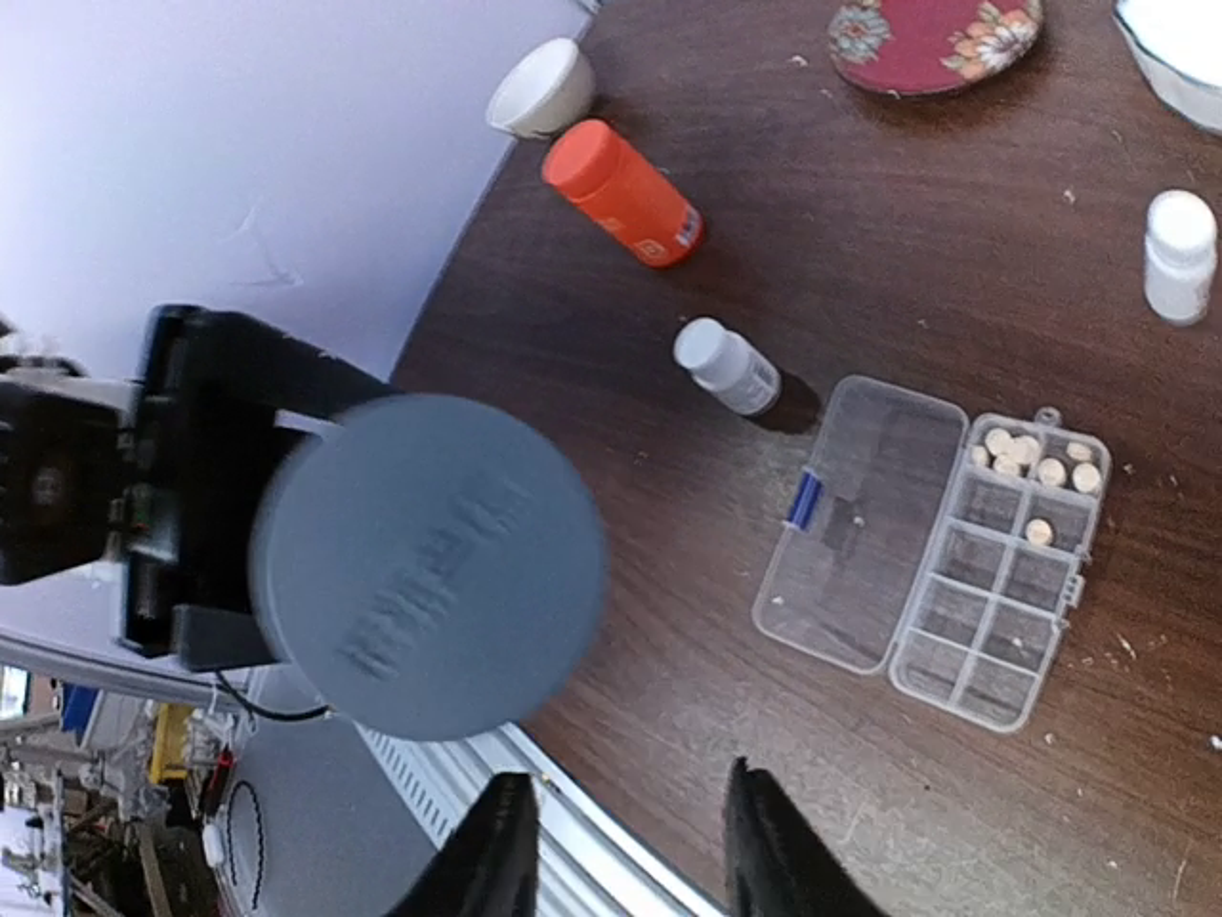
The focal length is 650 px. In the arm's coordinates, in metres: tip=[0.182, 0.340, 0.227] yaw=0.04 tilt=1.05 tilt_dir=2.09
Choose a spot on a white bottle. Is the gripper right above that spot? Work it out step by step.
White bottle: pixel (728, 367)
Spot straight below the gripper: (938, 745)
Error right in the picture ≈ -0.061 m
Error up in the picture ≈ 0.191 m
Picture right, in the arm's axes = (cos(yaw), sin(yaw)) = (cos(0.04), sin(0.04)) = (0.999, 0.040)
Picture up, in the arm's axes = (-sin(yaw), cos(yaw)) = (-0.040, 0.999)
Move = error right × picture right + error up × picture up = -0.061 × (0.999, 0.040) + 0.191 × (-0.040, 0.999) = (-0.069, 0.188) m
Goal = tip + move = (0.182, 0.340) + (-0.069, 0.188) = (0.113, 0.528) m
Length of the move = √((-0.069)² + 0.188²) = 0.200 m
Lined up (within 0.02 m)? 0.200 ≥ 0.02, so no
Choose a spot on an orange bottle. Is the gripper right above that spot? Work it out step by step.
Orange bottle: pixel (592, 163)
Spot straight below the gripper: (938, 745)
Error right in the picture ≈ -0.098 m
Error up in the picture ≈ 0.323 m
Picture right, in the arm's axes = (cos(yaw), sin(yaw)) = (cos(0.04), sin(0.04)) = (0.999, 0.040)
Picture up, in the arm's axes = (-sin(yaw), cos(yaw)) = (-0.040, 0.999)
Move = error right × picture right + error up × picture up = -0.098 × (0.999, 0.040) + 0.323 × (-0.040, 0.999) = (-0.111, 0.319) m
Goal = tip + move = (0.182, 0.340) + (-0.111, 0.319) = (0.071, 0.659) m
Length of the move = √((-0.111)² + 0.319²) = 0.338 m
Lined up (within 0.02 m)? 0.338 ≥ 0.02, so no
